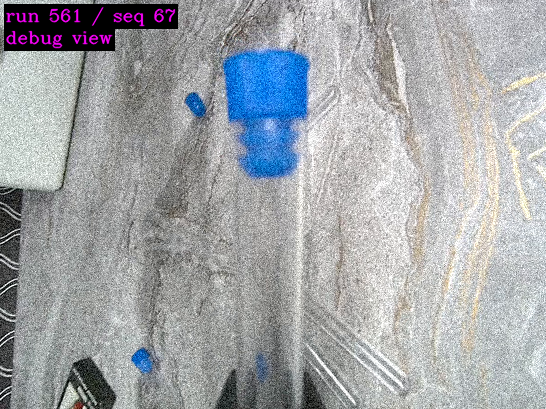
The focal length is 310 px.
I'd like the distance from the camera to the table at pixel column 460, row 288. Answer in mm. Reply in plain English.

Somewhere near 193 millimeters.

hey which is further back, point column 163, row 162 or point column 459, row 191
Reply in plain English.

It would be point column 163, row 162.

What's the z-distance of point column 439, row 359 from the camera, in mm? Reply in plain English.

Roughly 193 millimeters from the viewpoint.

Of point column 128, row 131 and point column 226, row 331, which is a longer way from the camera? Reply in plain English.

Point column 128, row 131 is deeper.

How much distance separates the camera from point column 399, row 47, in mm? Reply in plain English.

Its depth is about 233 millimeters.

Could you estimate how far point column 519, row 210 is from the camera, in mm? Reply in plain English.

Approximately 183 millimeters.

